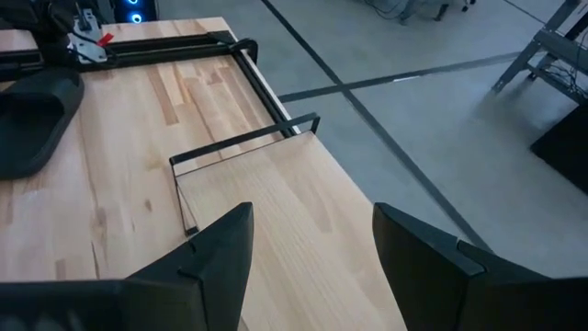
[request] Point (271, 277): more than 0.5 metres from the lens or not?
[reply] No.
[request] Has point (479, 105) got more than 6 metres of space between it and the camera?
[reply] No.
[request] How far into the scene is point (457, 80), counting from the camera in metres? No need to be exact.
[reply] 2.6
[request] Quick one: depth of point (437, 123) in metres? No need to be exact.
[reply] 2.2
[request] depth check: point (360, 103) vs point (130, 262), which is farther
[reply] point (360, 103)
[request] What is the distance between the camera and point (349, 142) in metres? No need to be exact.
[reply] 1.9
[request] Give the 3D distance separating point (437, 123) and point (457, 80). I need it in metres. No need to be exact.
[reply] 0.7
